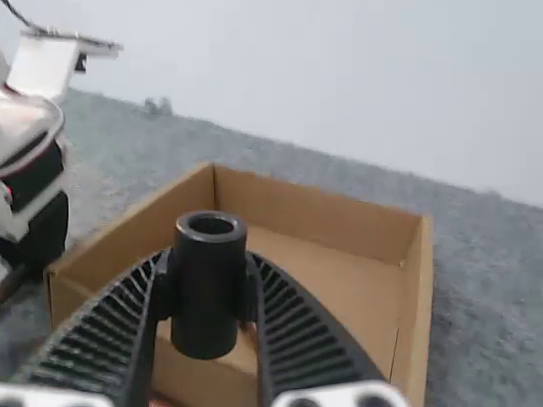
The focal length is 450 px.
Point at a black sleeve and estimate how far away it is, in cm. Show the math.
Location: (208, 328)
Opposite edges: (204, 359), (206, 210)
Size in pixels = sqrt((206 - 204)^2 + (359 - 210)^2) = 149 px
Actual size: about 3.9 cm
Depth = focal length * actual size / size in pixels = 450 * 3.9 / 149 = 11.8 cm
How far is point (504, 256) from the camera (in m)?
0.309
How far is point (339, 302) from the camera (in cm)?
25.0
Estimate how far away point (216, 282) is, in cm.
11.0
